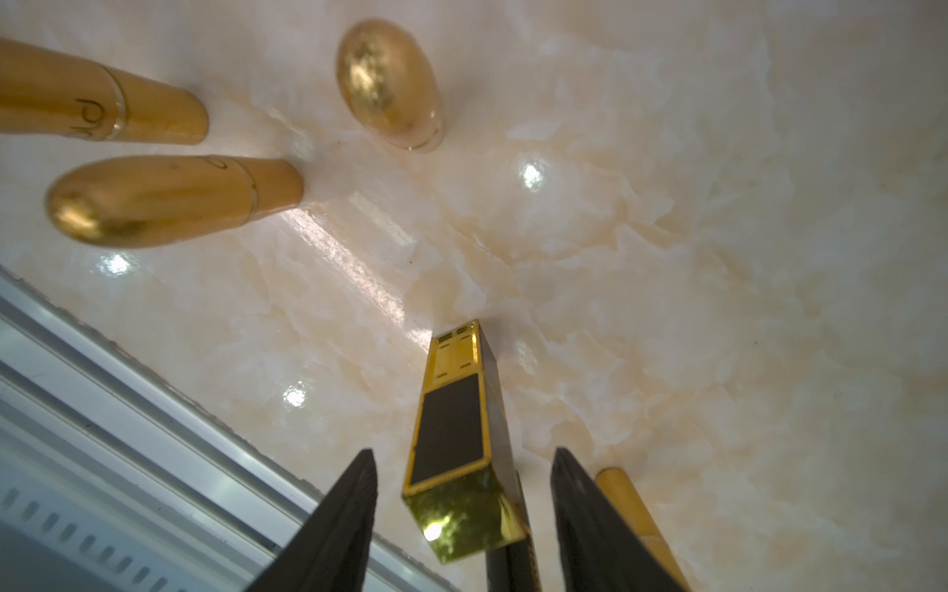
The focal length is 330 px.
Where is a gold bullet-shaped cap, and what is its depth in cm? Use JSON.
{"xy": [130, 202], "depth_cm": 6.6}
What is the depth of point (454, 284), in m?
0.14
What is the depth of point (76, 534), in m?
0.18
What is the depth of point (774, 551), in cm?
18.1
